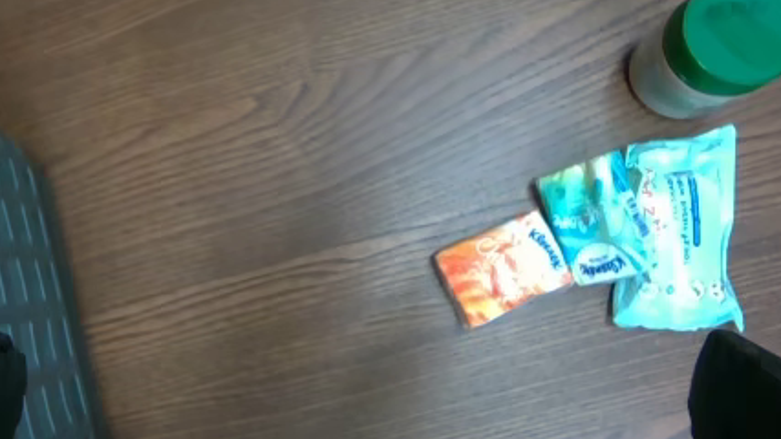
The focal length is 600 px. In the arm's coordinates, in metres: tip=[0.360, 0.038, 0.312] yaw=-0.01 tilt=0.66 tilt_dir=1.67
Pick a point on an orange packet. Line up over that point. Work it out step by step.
Orange packet: pixel (505, 266)
Going straight down, the gripper lands at: (375, 296)
Offset right in the image ≈ 0.083 m
Offset up in the image ≈ 0.020 m
Image right, in the arm's axes = (cos(yaw), sin(yaw)) = (cos(-0.01), sin(-0.01)) = (1.000, -0.010)
Image up, in the arm's axes = (-sin(yaw), cos(yaw)) = (0.010, 1.000)
Move = offset right × image right + offset up × image up = 0.083 × (1.000, -0.010) + 0.020 × (0.010, 1.000) = (0.083, 0.019) m
Goal = tip + move = (0.360, 0.038) + (0.083, 0.019) = (0.443, 0.057) m
Length of the move = √(0.083² + 0.019²) = 0.085 m
Lined up already (within 0.02 m)? 0.085 ≥ 0.02, so no
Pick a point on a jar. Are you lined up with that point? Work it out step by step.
Jar: pixel (725, 46)
Going straight down, the gripper lands at: (375, 296)
Offset right in the image ≈ 0.200 m
Offset up in the image ≈ 0.141 m
Image right, in the arm's axes = (cos(yaw), sin(yaw)) = (cos(-0.01), sin(-0.01)) = (1.000, -0.010)
Image up, in the arm's axes = (-sin(yaw), cos(yaw)) = (0.010, 1.000)
Move = offset right × image right + offset up × image up = 0.200 × (1.000, -0.010) + 0.141 × (0.010, 1.000) = (0.201, 0.139) m
Goal = tip + move = (0.360, 0.038) + (0.201, 0.139) = (0.561, 0.177) m
Length of the move = √(0.201² + 0.139²) = 0.244 m
Lined up (within 0.02 m)? 0.244 ≥ 0.02, so no
